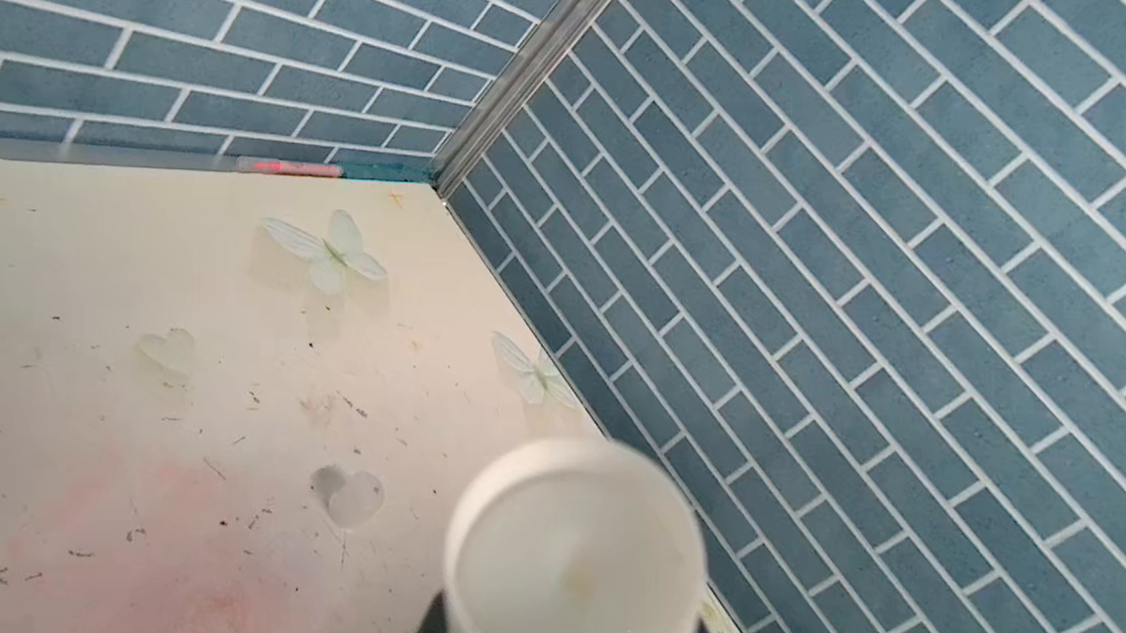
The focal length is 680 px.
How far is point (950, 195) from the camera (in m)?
0.61
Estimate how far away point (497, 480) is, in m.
0.06
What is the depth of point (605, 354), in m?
0.78
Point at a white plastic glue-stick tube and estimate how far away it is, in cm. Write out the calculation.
Position in the image: (572, 532)
Endpoints: (445, 605), (696, 608)
Span in the image = √((696 − 445)² + (608 − 605)²) = 251 px
Actual span ≈ 2.1 cm
Depth = focal length × actual span ÷ span in the image = 680 × 2.1 ÷ 251 = 5.7 cm
